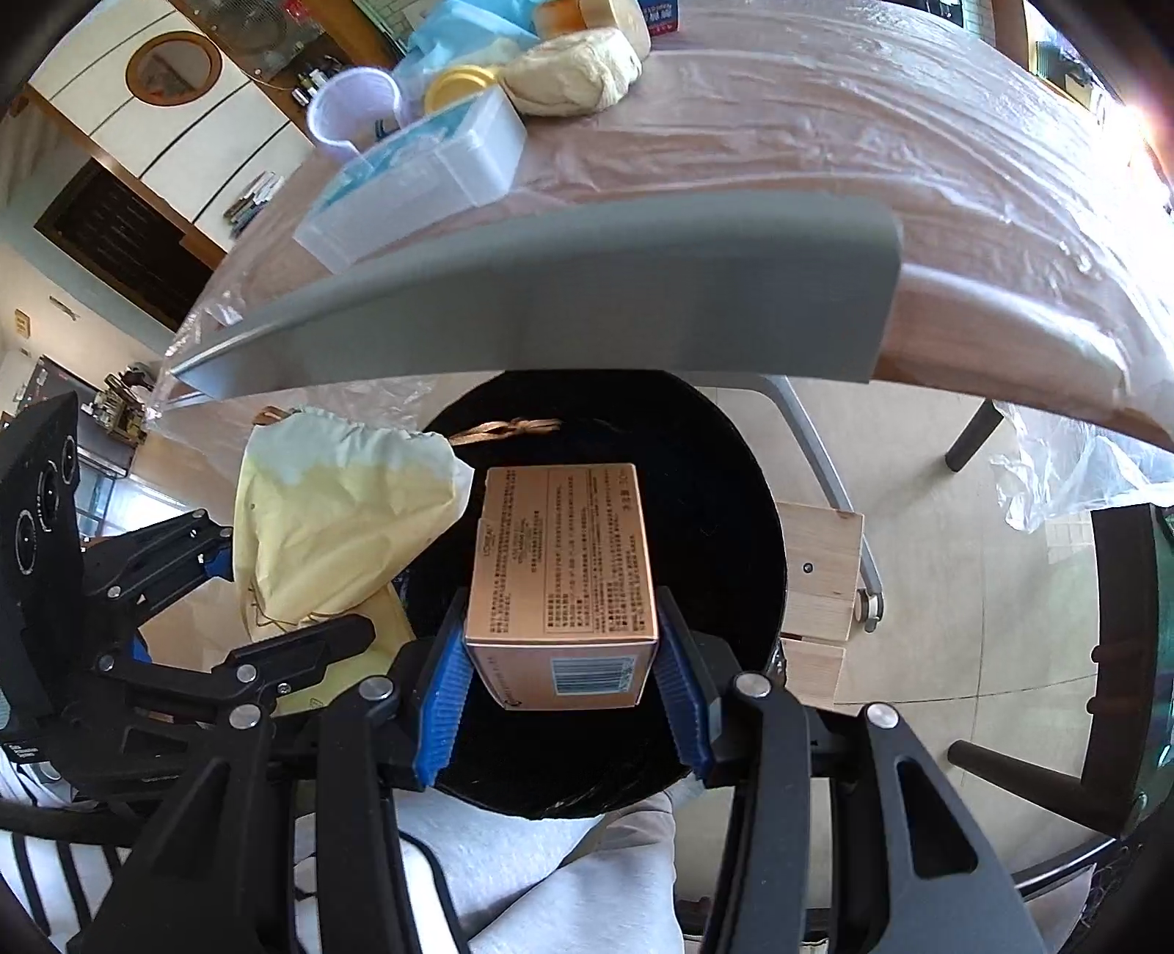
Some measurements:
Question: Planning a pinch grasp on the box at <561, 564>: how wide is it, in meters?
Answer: 0.042

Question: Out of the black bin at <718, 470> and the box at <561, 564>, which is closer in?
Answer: box

